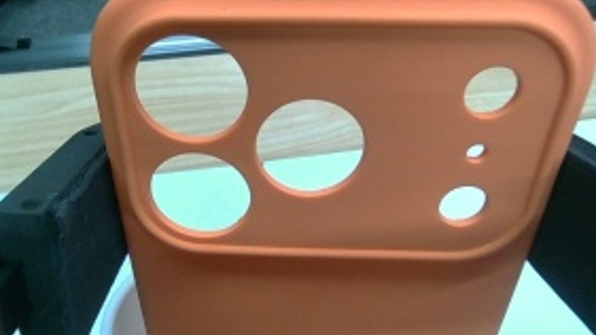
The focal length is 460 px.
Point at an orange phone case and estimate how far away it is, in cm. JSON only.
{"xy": [342, 295], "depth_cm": 8.8}
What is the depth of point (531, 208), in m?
0.08
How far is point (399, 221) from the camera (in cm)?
8.1
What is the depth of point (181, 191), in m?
0.26
